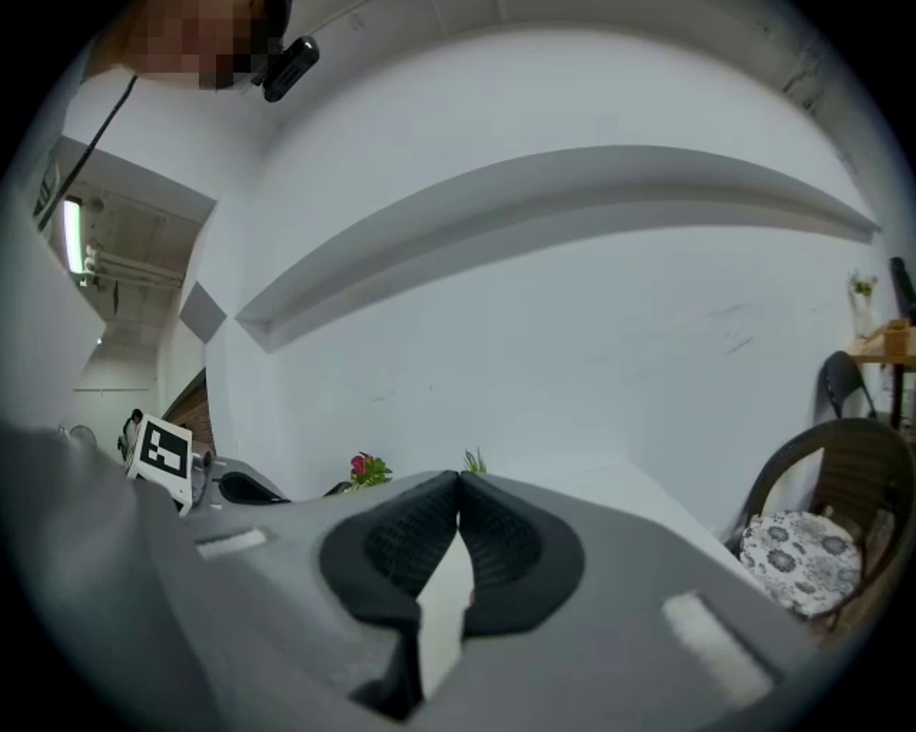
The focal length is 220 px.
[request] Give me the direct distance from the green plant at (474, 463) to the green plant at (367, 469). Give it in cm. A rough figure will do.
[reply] 27 cm.
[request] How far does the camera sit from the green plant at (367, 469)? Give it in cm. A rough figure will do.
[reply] 48 cm.
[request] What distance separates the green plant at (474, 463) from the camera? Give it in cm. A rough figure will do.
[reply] 46 cm.
